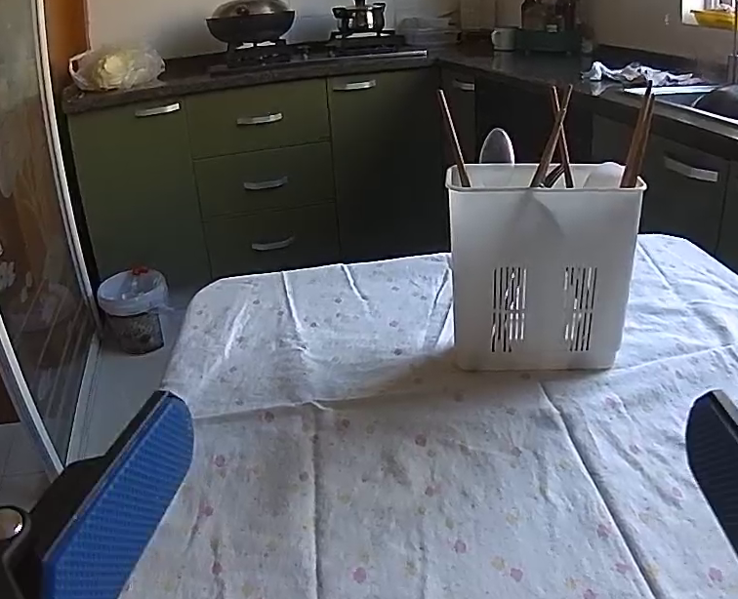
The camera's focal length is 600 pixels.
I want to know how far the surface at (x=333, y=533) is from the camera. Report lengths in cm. 34.5 centimetres
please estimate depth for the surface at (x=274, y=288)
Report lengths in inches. 25.2 inches
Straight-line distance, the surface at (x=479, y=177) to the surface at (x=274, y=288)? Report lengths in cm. 27.6 centimetres
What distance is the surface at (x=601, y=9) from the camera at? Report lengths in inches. 71.0 inches
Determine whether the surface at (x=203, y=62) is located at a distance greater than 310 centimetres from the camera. No
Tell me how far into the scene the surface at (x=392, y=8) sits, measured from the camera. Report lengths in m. 2.325 metres
